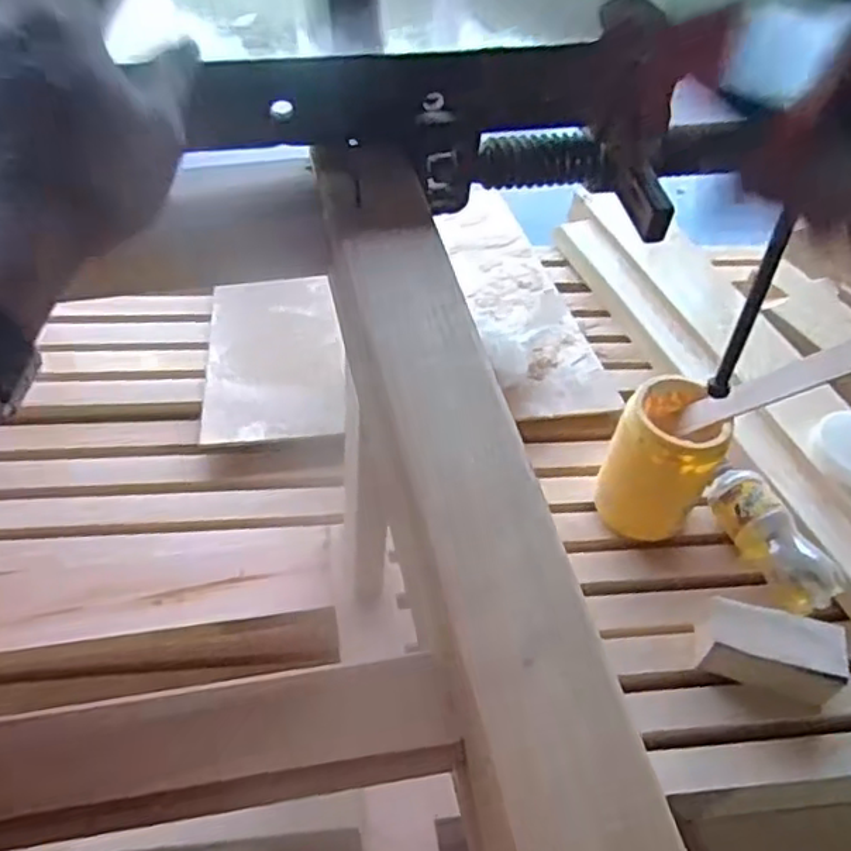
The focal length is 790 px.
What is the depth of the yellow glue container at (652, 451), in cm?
74.2
